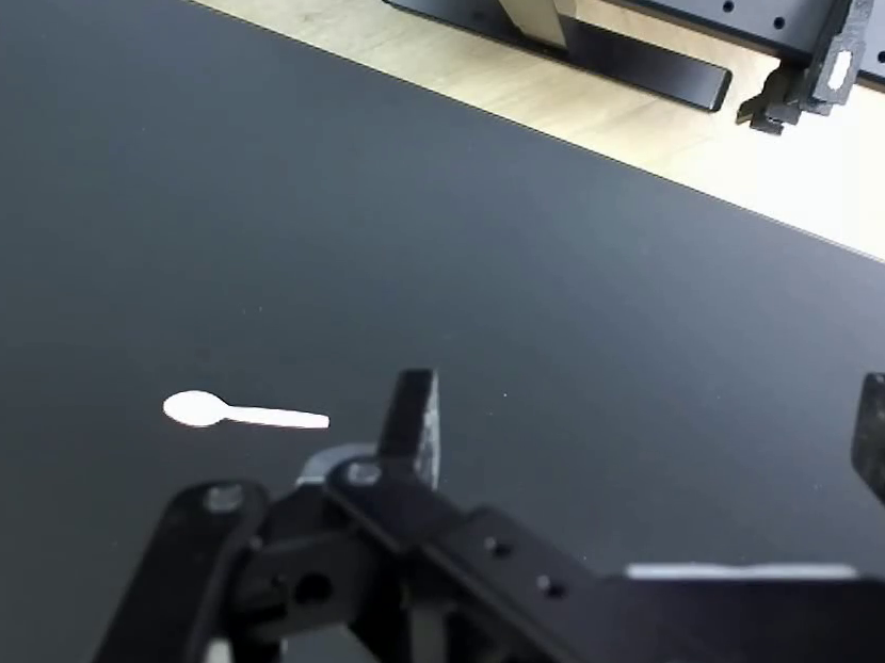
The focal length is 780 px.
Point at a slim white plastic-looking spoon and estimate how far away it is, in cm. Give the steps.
Location: (195, 407)
Opposite edges: (163, 403), (314, 428)
Apparent size = sqrt((314 - 163)^2 + (428 - 403)^2) = 153 px
Real size: about 14.1 cm
Depth = focal length * real size / apparent size = 780 * 14.1 / 153 = 71.9 cm
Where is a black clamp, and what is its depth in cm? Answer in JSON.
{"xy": [802, 90], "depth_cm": 56.5}
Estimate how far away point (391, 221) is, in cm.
65.6
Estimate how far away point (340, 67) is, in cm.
64.1
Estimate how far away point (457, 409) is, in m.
0.677
